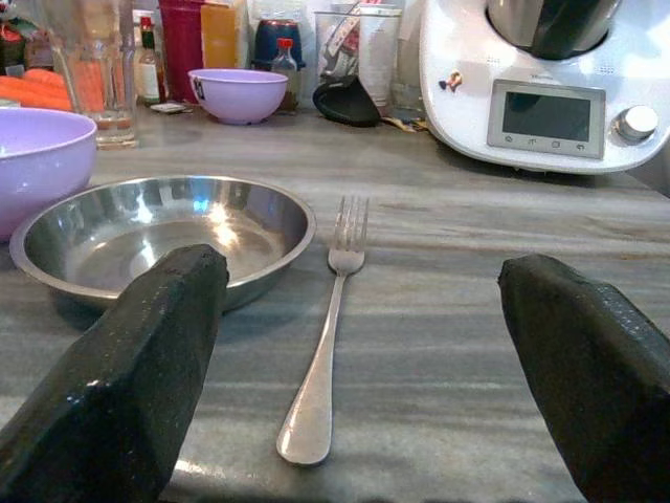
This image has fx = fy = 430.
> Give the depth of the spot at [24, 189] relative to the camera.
The camera is separated from the spot at [24, 189] by 0.234 meters.
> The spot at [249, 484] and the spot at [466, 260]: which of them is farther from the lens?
For the spot at [249, 484] versus the spot at [466, 260], the deeper object is the spot at [466, 260].
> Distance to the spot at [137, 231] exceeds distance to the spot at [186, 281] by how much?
The camera's distance to the spot at [137, 231] is greater than its distance to the spot at [186, 281] by 0.192 meters.
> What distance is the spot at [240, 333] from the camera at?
Measured from the camera, the spot at [240, 333] is 0.203 meters away.
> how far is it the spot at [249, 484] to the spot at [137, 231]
Measured in 3D, the distance from the spot at [249, 484] to the spot at [137, 231] is 0.186 meters.
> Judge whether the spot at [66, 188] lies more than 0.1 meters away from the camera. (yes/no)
yes
